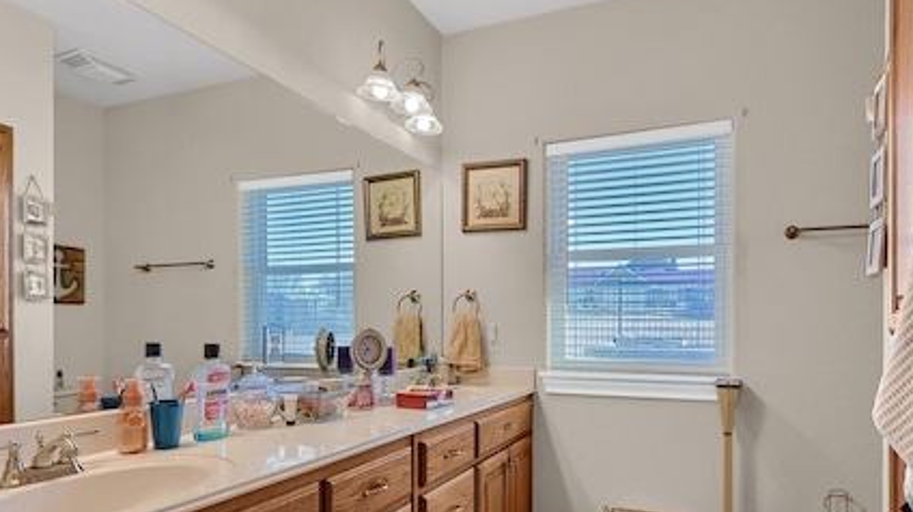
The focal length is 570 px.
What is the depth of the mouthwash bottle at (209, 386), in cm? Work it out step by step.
Edge pixels: (212, 343), (212, 440)
True size ≈ 30.2 cm
Apparent size = 440 - 343 = 97 px
Distance from the camera = focal length × true size / apparent size = 570 × 30.2 / 97 = 177.5 cm
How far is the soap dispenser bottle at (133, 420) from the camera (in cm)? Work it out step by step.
Edge pixels: (135, 377), (133, 454)
True size ≈ 20.4 cm
Apparent size = √((135 - 133)² + (454 - 377)²) = 77 px
Distance from the camera = focal length × true size / apparent size = 570 × 20.4 / 77 = 151.0 cm
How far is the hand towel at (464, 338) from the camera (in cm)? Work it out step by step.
Edge pixels: (462, 311), (465, 373)
True size ≈ 33.3 cm
Apparent size = √((465 - 462)² + (373 - 311)²) = 62 px
Distance from the camera = focal length × true size / apparent size = 570 × 33.3 / 62 = 306.1 cm
